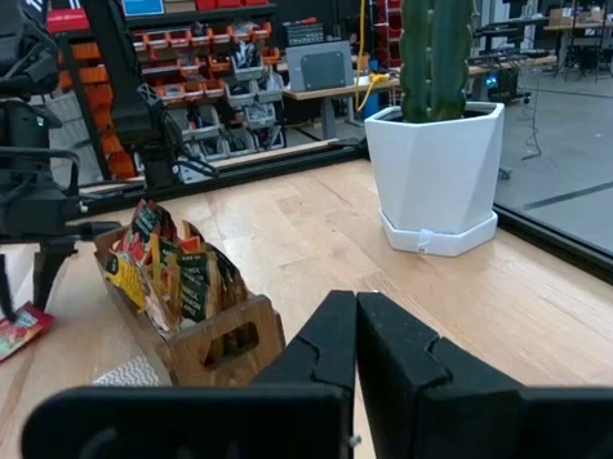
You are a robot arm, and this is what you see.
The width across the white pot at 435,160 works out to 124 mm.
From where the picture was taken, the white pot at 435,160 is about 401 mm away.
